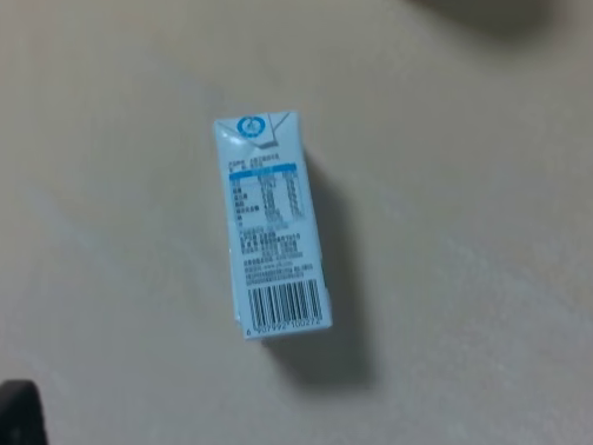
Distance from camera: which is greater, the spot at column 315, row 260 or the spot at column 10, row 279?
the spot at column 10, row 279
Find the depth of the spot at column 6, row 110.
about 41.9 cm
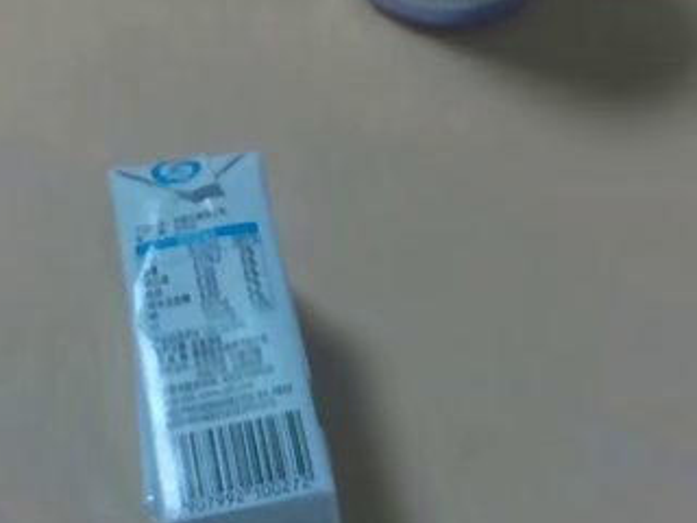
Distance from camera: which is greater, the spot at column 258, row 38 or the spot at column 534, row 517?
the spot at column 258, row 38
Find the depth of the spot at column 162, row 343.
about 32.9 cm
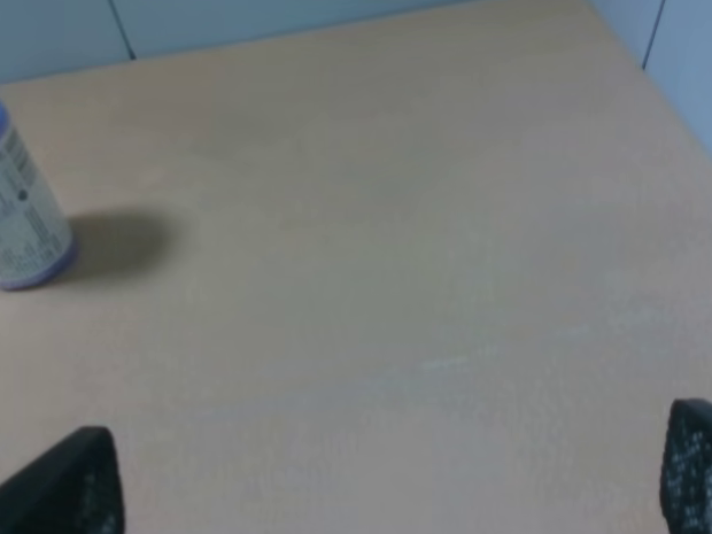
Distance from camera: which is greater, the spot at column 4, row 146 or the spot at column 525, row 80?
the spot at column 525, row 80
Find the depth of the spot at column 564, row 334.
about 43.0 cm
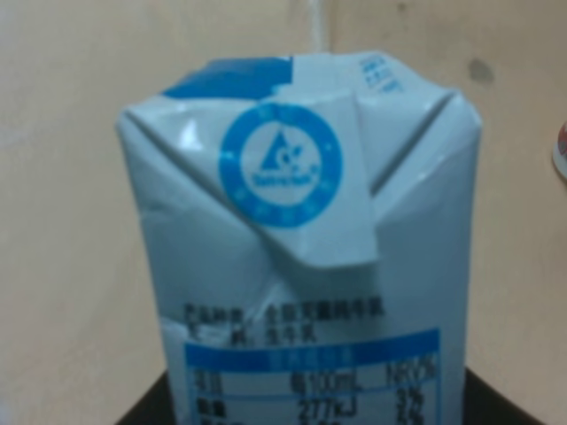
Distance from camera: which is greater, the spot at column 215, row 30 or the spot at column 544, row 280?
the spot at column 215, row 30
Find the depth of the spot at column 64, row 225.
about 37.0 cm
